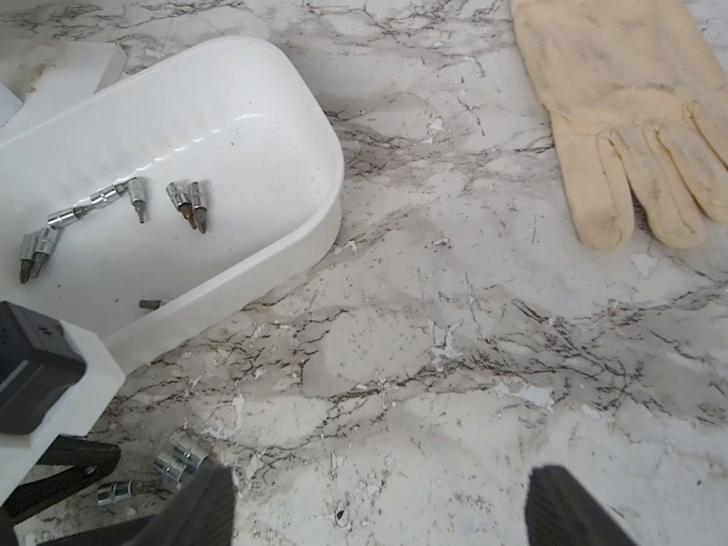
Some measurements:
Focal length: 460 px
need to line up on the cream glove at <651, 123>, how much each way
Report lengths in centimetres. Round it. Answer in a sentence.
The horizontal and vertical correction to target the cream glove at <651, 123> is 19 centimeters right and 1 centimeter up.

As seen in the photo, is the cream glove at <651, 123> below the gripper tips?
No.

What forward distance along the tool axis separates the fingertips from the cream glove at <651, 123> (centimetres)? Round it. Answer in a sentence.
For the fingertips to be even with the cream glove at <651, 123>, the arm must advance 26 centimeters.

